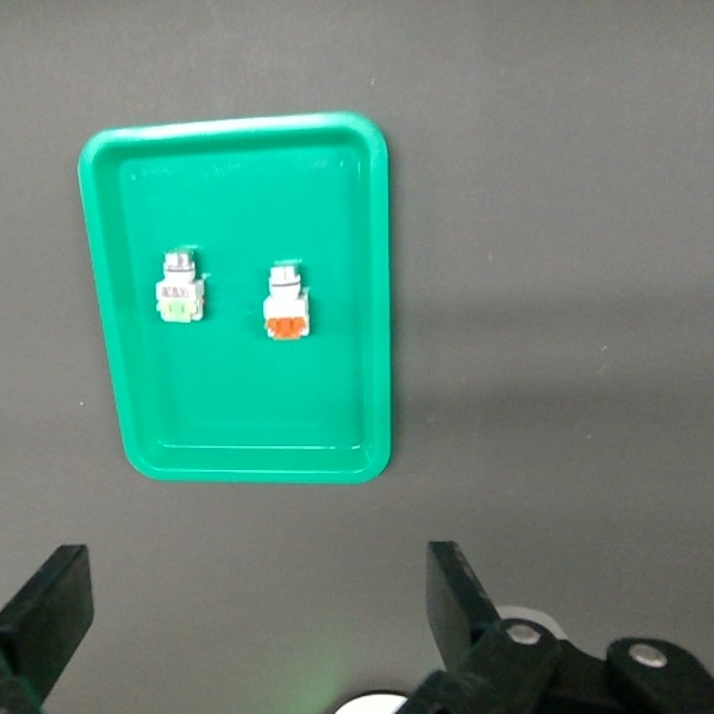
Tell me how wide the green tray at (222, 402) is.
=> Approx. 10.4 in
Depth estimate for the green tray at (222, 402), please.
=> Approx. 22.8 in
